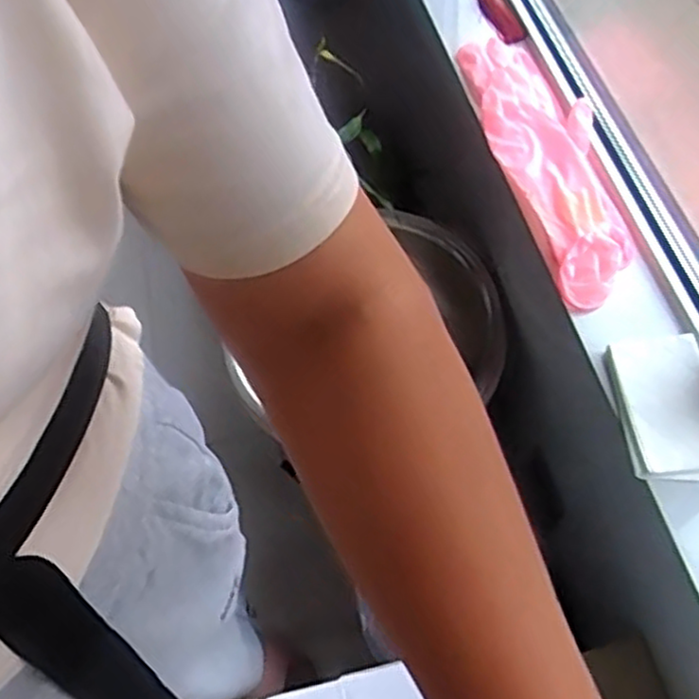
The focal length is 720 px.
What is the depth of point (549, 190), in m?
0.79
